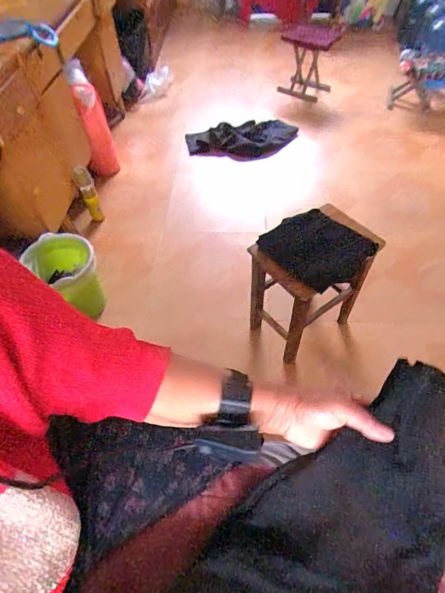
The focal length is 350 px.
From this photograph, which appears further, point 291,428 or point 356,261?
point 356,261

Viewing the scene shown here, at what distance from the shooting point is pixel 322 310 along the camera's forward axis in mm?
1119

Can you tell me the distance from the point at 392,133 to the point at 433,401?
2101 mm

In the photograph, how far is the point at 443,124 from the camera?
1.81m

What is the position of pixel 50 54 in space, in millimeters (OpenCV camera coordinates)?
(-685, -965, 1410)

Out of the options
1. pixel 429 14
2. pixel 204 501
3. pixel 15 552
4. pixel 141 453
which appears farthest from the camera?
pixel 429 14

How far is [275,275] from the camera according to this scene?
3.446 feet

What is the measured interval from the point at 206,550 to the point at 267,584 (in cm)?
8.4

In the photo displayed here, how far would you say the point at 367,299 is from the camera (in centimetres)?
182.3

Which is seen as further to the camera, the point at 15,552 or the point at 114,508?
the point at 114,508

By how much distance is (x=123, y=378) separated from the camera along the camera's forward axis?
1.343 feet

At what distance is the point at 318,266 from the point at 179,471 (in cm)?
69.1

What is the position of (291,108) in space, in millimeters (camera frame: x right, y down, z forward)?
(475, -1290, 2425)

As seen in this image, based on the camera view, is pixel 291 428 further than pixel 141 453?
No

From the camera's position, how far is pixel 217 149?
90.90 inches

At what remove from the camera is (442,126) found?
177.0 centimetres

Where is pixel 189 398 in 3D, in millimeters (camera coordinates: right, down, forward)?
(-38, 118, 408)

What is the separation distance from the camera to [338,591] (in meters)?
0.43

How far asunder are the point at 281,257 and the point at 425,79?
66.06 inches

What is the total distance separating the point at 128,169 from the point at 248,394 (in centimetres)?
238.6

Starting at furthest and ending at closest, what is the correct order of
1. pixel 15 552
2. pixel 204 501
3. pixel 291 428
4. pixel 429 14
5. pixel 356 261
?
pixel 429 14 → pixel 356 261 → pixel 204 501 → pixel 291 428 → pixel 15 552

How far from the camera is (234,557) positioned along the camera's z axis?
0.45 m

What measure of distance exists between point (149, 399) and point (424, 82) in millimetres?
2373
